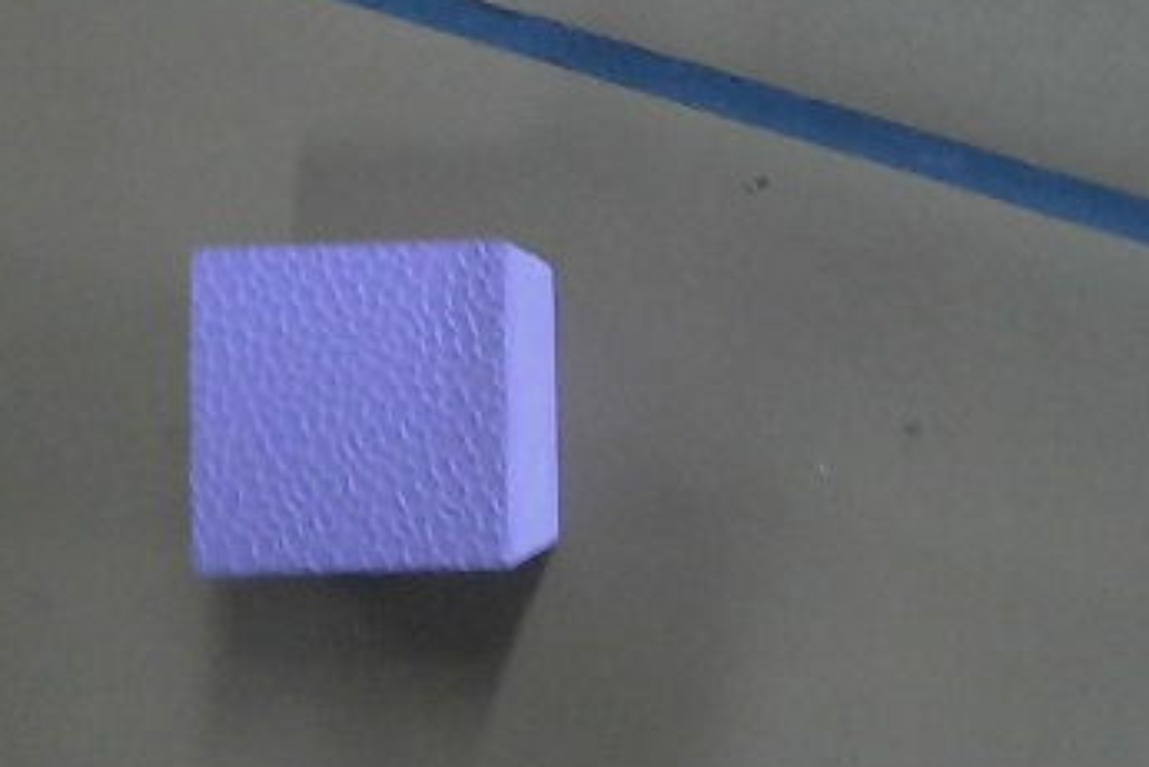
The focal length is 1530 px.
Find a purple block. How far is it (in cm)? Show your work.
Location: (373, 380)
Edge pixels: (370, 248), (375, 570)
Apparent size = sqrt((375 - 370)^2 + (570 - 248)^2) = 322 px
Real size ≈ 6.0 cm
Distance from the camera = focal length * real size / apparent size = 1530 * 6.0 / 322 = 28.5 cm
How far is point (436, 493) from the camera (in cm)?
28.5
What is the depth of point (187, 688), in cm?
34.4
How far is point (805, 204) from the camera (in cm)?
34.6
